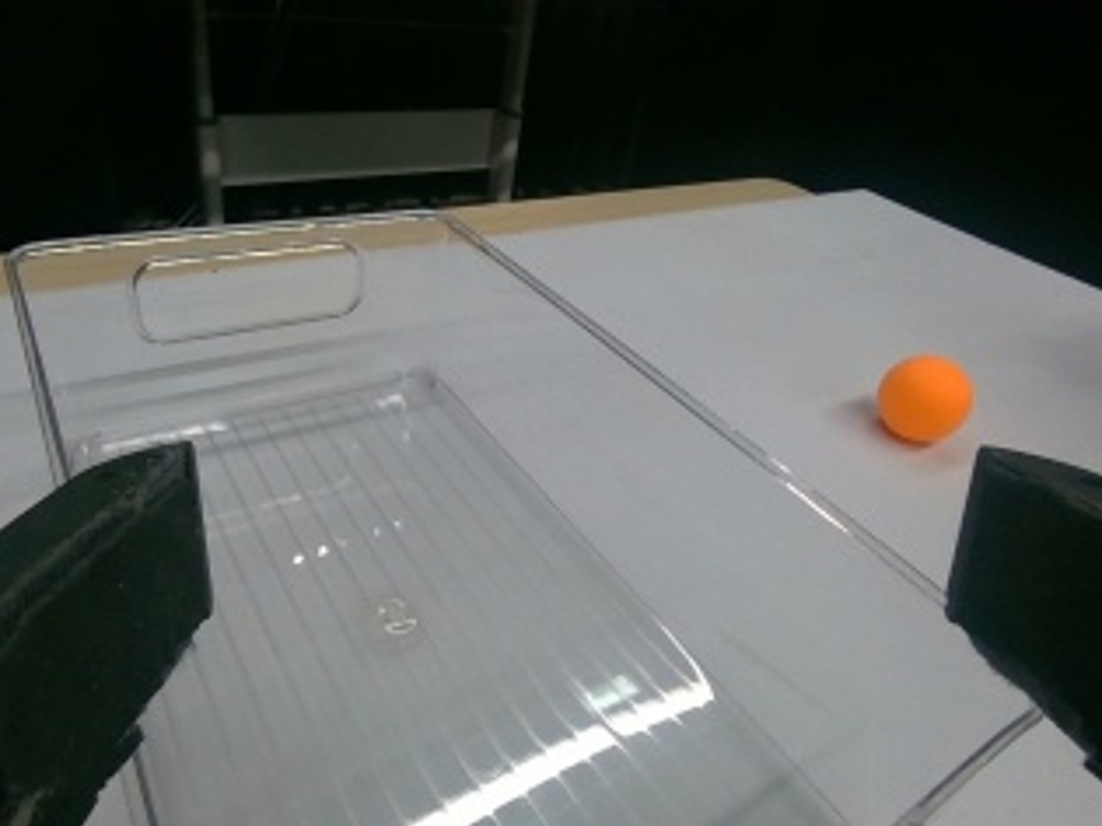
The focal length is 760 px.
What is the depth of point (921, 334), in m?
0.462
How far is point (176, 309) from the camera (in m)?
0.358
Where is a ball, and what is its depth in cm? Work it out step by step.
Pixel: (925, 400)
Endpoints: (902, 442), (945, 357)
Size in pixels = sqrt((945 - 902)^2 + (442 - 357)^2) = 95 px
True size ≈ 4.3 cm
Distance = focal length * true size / size in pixels = 760 * 4.3 / 95 = 34.4 cm
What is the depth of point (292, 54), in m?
1.713
